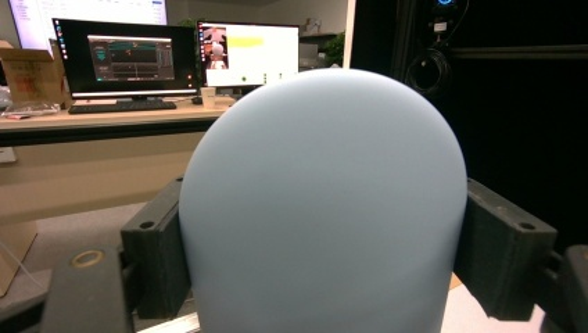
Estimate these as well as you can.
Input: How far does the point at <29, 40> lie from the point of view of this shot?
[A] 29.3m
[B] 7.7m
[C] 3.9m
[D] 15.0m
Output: C
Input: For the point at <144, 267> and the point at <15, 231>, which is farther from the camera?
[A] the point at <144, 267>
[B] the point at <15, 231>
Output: B
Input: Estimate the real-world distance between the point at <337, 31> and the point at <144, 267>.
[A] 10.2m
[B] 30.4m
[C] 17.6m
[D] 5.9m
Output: D
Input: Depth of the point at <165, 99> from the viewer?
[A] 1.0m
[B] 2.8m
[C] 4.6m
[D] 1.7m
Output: D
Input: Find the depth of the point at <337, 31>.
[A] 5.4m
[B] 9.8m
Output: A
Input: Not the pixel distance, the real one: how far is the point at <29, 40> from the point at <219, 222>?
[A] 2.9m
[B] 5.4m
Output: B
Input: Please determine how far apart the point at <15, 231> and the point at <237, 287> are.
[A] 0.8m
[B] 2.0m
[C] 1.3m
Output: B
